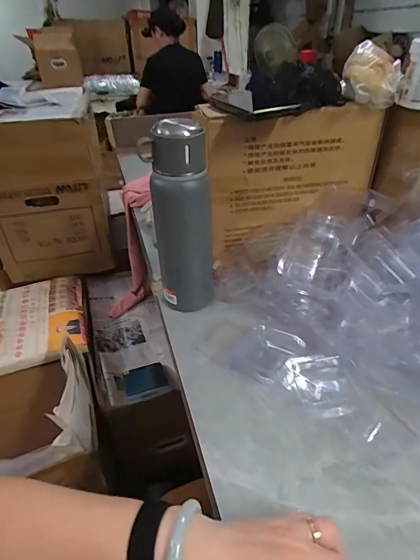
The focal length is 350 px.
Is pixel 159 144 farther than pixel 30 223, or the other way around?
pixel 30 223

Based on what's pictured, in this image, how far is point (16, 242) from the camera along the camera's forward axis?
1.062 m

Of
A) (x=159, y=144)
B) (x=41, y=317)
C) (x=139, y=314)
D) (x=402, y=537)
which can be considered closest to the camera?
(x=402, y=537)

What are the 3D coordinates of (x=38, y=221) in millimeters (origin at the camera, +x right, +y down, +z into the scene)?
(-518, -176, 1046)

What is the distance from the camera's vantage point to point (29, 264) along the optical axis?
111.9 centimetres

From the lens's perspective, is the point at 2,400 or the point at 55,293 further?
the point at 55,293

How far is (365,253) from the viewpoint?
0.488 metres

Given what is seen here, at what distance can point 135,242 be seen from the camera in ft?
3.584

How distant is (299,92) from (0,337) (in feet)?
3.060

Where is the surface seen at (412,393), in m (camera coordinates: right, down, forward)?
(0.242, 0.136, 0.415)

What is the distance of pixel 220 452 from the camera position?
0.374 meters

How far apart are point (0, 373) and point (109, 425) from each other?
0.304m

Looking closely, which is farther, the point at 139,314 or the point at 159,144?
the point at 139,314

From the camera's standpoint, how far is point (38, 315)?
100.4 centimetres

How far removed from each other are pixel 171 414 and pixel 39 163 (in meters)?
0.773

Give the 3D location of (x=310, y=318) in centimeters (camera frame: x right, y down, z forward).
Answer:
(14.3, 5.5, 49.4)

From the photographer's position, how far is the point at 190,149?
1.369 ft

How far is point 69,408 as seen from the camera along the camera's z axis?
2.231 feet

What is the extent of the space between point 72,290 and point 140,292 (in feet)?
0.696

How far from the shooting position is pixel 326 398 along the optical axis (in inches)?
16.65

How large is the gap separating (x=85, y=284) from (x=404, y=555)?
1096 millimetres

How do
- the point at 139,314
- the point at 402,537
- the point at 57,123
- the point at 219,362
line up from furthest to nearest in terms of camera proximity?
the point at 139,314 → the point at 57,123 → the point at 219,362 → the point at 402,537

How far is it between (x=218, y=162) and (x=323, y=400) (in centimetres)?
36.3
